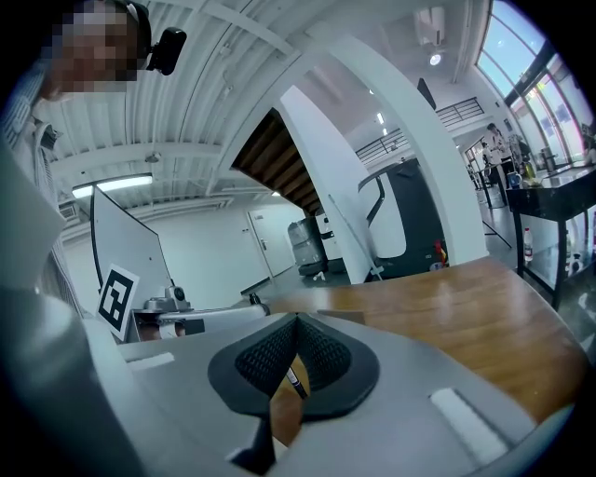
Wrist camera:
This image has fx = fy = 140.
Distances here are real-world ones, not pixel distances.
Give me the direct distance from point (181, 241) to point (190, 268). Round it. Tell me briefly.
The straight-line distance between point (181, 241) and point (190, 268) is 0.6 meters.
Range to point (237, 192)? Round it. Answer in a sentence.
The distance between the camera and point (237, 192) comes out to 2.9 meters.
Distance of point (355, 146) from camera < 2.7 meters? True or false?
False.
Can you tell how far point (385, 123) is from the camera? Round it. Answer in a sentence.
In this image, the depth of point (385, 123) is roughly 4.3 meters.
does point (190, 268) exceed 4 meters in distance from the camera
True or false?
False.
How far away does point (337, 272) sit from the point where this was shot? Round it. Answer in a sentence.
The estimated depth of point (337, 272) from the camera is 2.1 meters.
What distance separates point (237, 198) from the camera? Round it. Tell me briefly.
Point (237, 198) is at a depth of 3.5 meters.
Distance of point (181, 241) from camera < 4 meters? True or false?
True.
